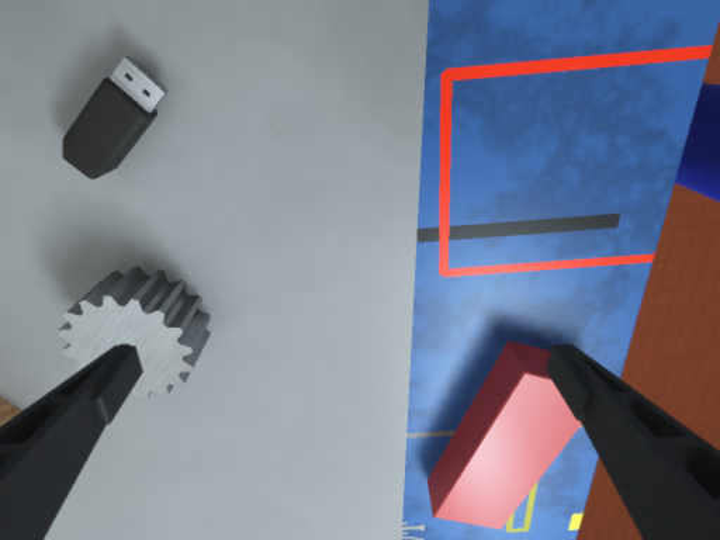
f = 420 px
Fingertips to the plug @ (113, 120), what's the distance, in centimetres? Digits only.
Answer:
10.3
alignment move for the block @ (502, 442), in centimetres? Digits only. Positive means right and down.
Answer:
[6.7, 8.3]
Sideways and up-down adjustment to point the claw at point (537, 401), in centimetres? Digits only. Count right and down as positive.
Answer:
[7.8, 5.9]
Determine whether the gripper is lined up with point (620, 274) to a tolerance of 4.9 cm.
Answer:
no
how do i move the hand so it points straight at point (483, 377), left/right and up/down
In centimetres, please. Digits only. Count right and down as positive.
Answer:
[6.2, 6.5]
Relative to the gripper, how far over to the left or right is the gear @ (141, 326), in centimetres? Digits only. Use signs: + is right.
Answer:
-7.5
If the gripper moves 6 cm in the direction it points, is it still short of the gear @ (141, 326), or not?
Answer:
no
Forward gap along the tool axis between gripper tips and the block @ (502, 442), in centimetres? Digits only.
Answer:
4.2
